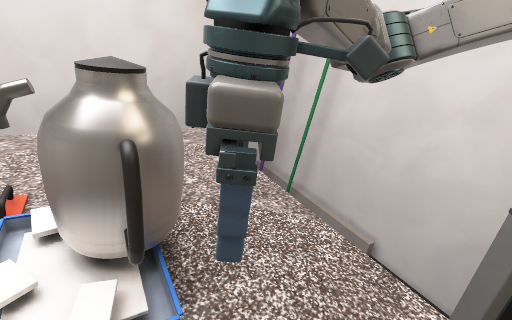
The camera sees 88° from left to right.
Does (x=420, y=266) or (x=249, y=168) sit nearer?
(x=249, y=168)

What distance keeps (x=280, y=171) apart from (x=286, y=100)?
728 millimetres

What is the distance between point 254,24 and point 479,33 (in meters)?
0.439

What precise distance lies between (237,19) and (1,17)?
2226 millimetres

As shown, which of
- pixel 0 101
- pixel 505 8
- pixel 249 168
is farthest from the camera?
pixel 505 8

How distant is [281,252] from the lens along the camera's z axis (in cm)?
58.9

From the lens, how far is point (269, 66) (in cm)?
18.0

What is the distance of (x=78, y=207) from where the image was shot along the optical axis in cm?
38.3

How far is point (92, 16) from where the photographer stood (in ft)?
5.934

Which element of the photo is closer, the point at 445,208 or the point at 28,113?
the point at 445,208

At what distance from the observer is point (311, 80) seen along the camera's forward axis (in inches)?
88.52

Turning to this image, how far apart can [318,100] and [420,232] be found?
1.211 m

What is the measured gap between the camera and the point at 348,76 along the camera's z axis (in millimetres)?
1926

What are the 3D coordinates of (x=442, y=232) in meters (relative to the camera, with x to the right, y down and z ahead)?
(1.055, 0.410, 1.493)

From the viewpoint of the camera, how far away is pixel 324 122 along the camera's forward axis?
2170 mm

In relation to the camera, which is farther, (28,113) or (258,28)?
(28,113)

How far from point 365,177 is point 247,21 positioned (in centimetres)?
190.8

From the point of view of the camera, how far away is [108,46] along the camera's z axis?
6.294ft

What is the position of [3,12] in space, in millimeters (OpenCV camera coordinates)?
(-1522, -889, 1590)

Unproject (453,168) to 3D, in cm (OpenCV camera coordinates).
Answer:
(105.9, 4.6, 141.5)

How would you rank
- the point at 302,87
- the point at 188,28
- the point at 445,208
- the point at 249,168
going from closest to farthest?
the point at 249,168
the point at 445,208
the point at 188,28
the point at 302,87

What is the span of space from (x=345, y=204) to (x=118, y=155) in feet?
6.408

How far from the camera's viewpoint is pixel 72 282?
428mm
